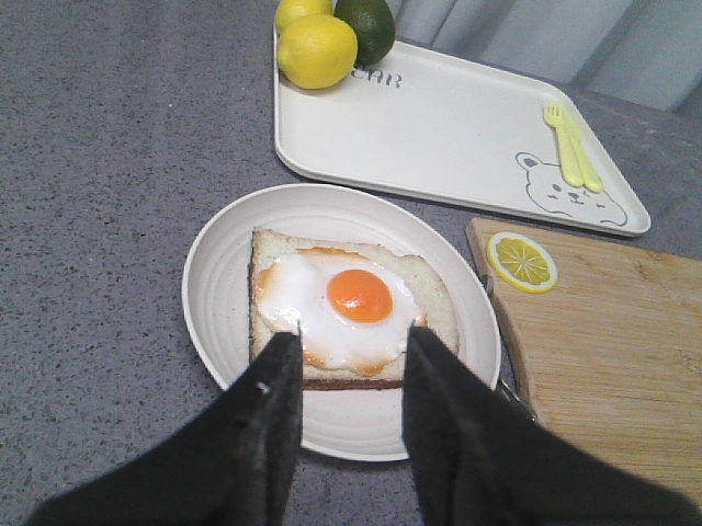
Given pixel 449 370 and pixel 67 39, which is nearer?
pixel 449 370

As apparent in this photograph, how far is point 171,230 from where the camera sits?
35.0 cm

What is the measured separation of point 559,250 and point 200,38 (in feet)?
1.248

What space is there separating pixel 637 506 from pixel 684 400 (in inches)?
14.67

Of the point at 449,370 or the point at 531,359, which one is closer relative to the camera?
the point at 449,370

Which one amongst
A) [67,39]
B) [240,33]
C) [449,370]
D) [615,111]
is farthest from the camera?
[615,111]

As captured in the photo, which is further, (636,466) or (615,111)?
(615,111)

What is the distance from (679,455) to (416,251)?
0.207 m

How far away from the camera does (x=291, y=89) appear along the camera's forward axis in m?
0.502

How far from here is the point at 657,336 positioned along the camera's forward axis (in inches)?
15.99

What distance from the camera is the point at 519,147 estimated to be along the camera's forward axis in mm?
568

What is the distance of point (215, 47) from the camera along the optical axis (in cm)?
51.4

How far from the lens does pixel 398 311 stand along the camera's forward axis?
333mm

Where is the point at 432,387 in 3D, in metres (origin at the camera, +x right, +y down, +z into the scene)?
(0.014, 0.026, 0.095)

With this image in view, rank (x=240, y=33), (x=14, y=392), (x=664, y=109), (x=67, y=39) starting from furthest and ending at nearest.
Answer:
(x=664, y=109) → (x=240, y=33) → (x=67, y=39) → (x=14, y=392)

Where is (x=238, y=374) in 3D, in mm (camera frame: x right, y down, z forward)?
(-61, 73, 290)

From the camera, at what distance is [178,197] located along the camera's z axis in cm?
37.0

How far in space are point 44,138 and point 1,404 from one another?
0.634 ft

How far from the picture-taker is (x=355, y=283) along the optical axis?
330mm

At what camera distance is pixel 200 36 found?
0.519 m

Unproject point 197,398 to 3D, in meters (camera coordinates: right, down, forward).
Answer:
(-0.080, 0.083, 0.281)

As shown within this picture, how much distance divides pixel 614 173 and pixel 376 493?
44.8cm

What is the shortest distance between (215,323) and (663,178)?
557 mm
